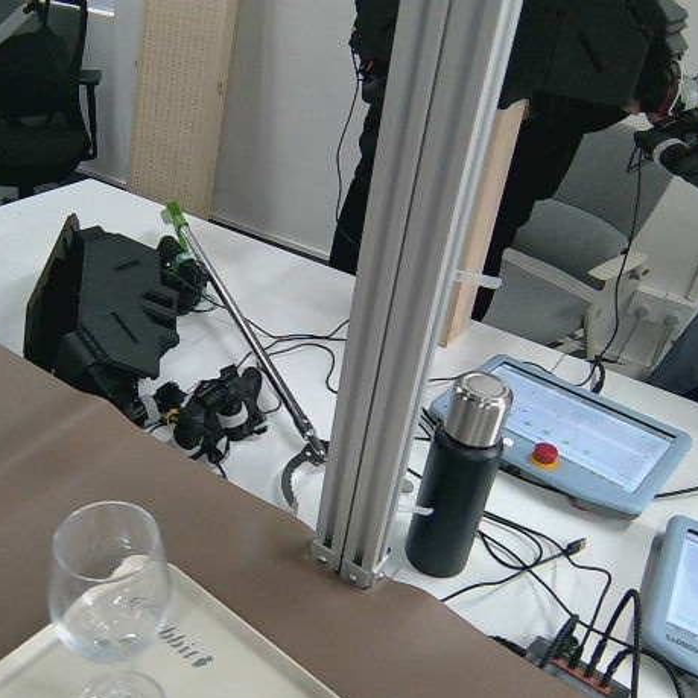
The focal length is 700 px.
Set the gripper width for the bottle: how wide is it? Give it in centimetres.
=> 6.5 cm
